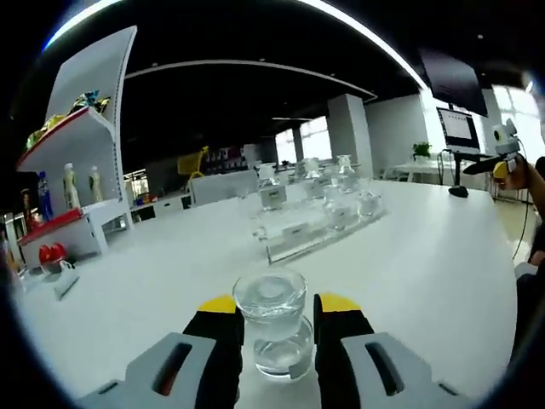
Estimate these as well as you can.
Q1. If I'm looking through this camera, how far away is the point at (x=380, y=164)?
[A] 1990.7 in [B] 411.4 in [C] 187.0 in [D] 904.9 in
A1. C

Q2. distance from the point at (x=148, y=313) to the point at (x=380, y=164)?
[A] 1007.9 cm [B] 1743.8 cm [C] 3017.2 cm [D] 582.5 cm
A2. D

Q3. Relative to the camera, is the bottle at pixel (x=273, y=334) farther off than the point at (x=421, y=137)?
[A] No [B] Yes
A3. A

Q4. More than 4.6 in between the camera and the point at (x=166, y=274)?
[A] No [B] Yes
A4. B

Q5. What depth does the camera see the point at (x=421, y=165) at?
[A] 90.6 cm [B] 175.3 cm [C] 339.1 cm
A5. B

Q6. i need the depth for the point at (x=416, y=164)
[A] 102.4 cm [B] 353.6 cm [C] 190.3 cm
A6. C

